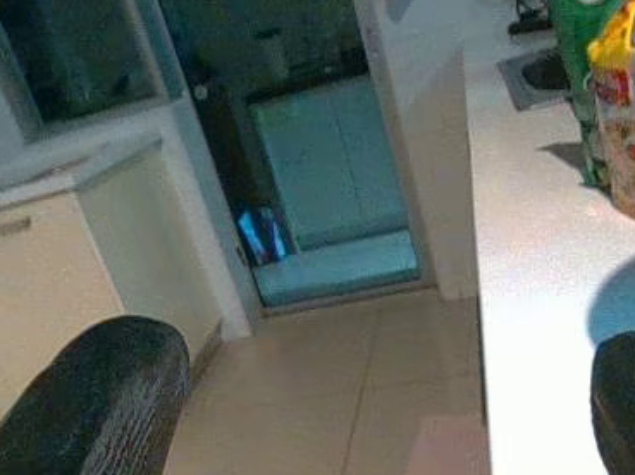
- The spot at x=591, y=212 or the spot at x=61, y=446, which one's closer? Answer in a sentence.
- That would be the spot at x=61, y=446.
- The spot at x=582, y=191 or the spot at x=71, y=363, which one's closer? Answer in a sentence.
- That would be the spot at x=71, y=363.
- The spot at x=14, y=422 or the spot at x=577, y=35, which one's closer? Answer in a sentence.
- That would be the spot at x=14, y=422.
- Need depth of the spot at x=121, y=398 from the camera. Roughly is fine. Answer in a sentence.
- The camera is 8 cm from the spot at x=121, y=398.
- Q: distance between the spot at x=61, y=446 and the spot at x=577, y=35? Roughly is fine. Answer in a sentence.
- That's roughly 51 cm.
